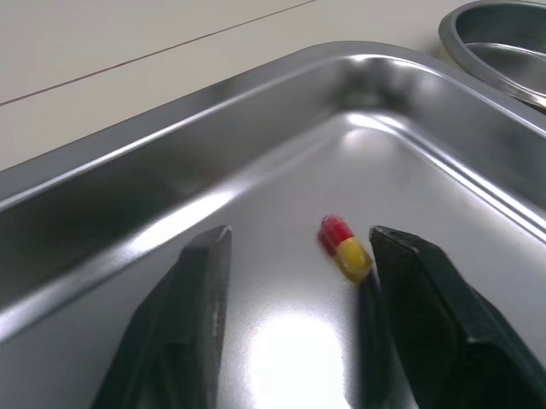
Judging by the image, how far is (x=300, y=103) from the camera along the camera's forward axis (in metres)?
0.133

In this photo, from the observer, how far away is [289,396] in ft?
0.270

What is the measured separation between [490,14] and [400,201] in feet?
0.470

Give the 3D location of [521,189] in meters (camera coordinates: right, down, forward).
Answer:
(0.090, -0.005, 0.121)

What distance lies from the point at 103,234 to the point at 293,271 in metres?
0.057

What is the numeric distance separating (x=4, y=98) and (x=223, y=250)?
0.379 ft

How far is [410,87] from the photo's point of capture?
0.137 metres

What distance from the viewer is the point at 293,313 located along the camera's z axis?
0.095 metres

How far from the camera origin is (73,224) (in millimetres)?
91

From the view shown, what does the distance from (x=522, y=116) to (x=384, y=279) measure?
0.081 metres

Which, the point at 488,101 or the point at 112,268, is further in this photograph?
the point at 488,101

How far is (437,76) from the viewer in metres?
0.131

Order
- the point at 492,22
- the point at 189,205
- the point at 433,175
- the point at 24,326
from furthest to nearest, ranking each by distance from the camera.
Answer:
the point at 492,22 → the point at 433,175 → the point at 189,205 → the point at 24,326

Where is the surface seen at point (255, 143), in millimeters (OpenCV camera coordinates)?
(-7, -22, 124)

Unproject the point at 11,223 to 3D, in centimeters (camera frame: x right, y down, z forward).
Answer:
(-6.5, 0.5, 8.1)

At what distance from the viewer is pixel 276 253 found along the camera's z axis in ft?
0.349

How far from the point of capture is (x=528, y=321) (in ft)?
0.327

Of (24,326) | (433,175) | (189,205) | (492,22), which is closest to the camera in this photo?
(24,326)

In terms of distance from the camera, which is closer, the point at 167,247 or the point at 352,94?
the point at 167,247

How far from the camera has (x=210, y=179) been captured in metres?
0.115

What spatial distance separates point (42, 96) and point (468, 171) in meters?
0.174

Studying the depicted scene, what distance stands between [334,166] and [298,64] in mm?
42

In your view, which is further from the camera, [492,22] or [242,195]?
[492,22]
